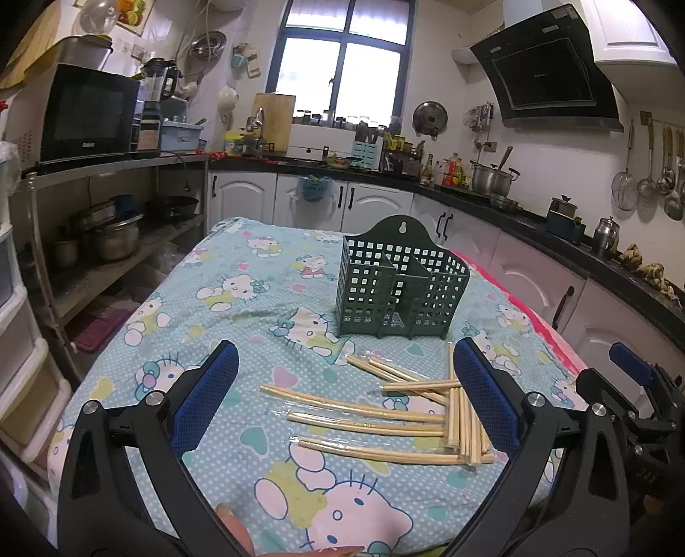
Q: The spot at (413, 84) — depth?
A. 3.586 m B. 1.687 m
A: B. 1.687 m
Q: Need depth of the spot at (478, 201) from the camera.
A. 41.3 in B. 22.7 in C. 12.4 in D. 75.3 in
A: A. 41.3 in
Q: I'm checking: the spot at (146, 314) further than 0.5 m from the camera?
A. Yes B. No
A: B. No
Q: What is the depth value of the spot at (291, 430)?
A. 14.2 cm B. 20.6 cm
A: B. 20.6 cm
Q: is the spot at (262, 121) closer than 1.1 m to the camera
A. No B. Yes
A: A. No
